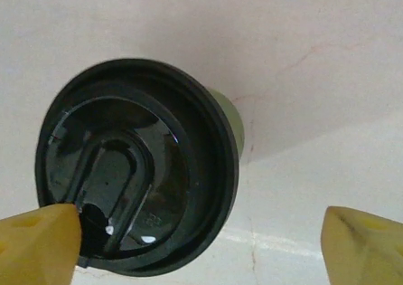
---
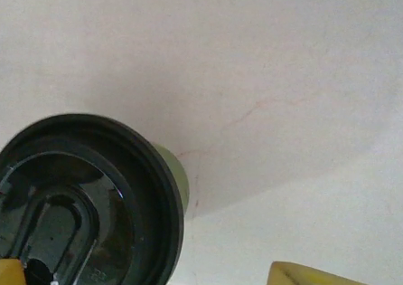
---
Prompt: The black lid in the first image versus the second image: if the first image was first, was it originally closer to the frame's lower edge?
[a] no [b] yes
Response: a

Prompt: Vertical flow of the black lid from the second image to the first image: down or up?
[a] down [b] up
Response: b

